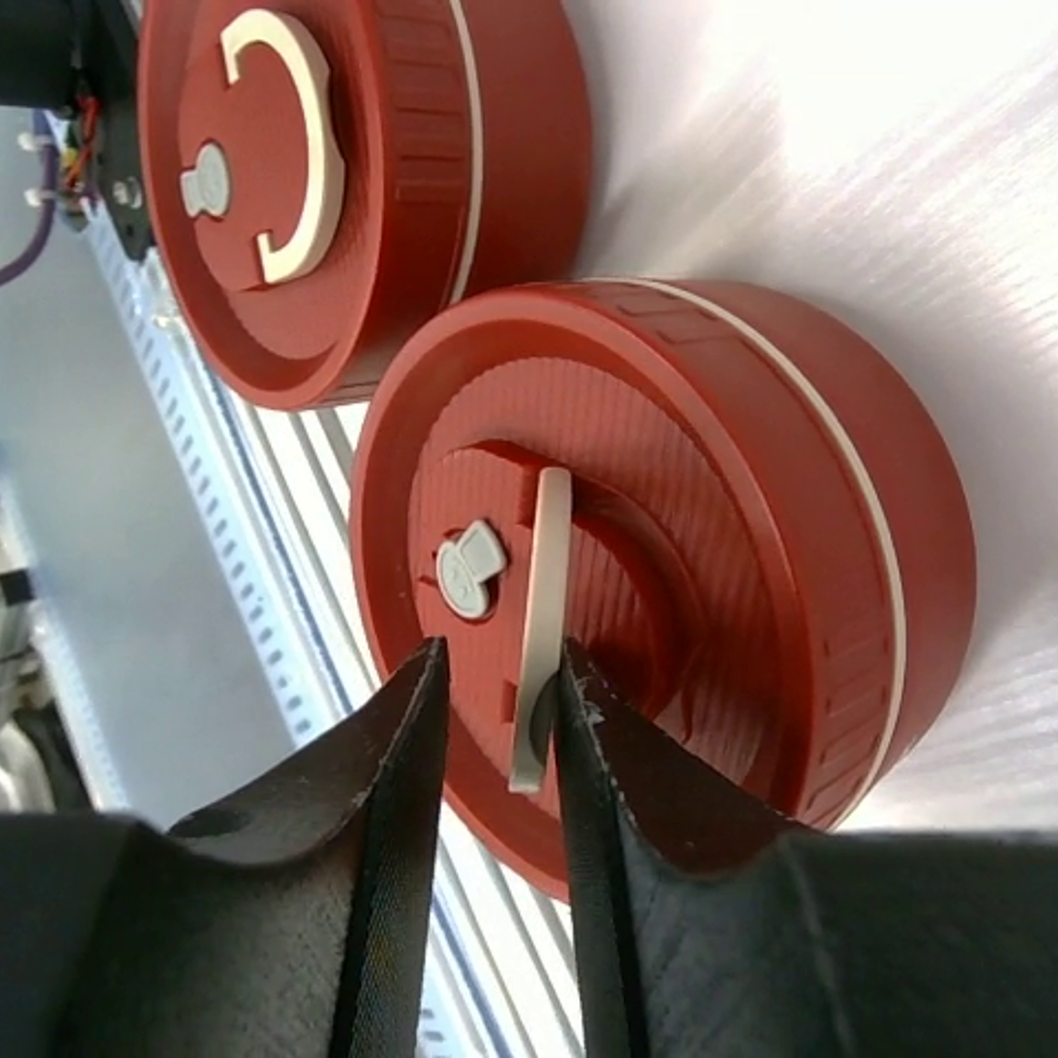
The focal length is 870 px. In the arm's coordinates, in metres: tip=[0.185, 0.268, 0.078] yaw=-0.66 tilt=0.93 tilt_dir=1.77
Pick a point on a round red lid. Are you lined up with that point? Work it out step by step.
Round red lid: at (772, 556)
Where the gripper would land if lowered vertically: (527, 641)
Offset right in the picture ≈ 0.046 m
Offset up in the picture ≈ 0.028 m
Picture right, in the arm's axes = (cos(yaw), sin(yaw)) = (cos(-0.66), sin(-0.66)) = (0.790, -0.613)
Picture up, in the arm's axes = (-sin(yaw), cos(yaw)) = (0.613, 0.790)
Move = offset right · picture right + offset up · picture up = 0.046 · (0.790, -0.613) + 0.028 · (0.613, 0.790) = (0.054, -0.006) m
Goal = tip + move = (0.185, 0.268) + (0.054, -0.006) = (0.239, 0.262) m
Length of the move = √(0.054² + (-0.006)²) = 0.054 m
Lined up (within 0.02 m)? 0.054 ≥ 0.02, so no
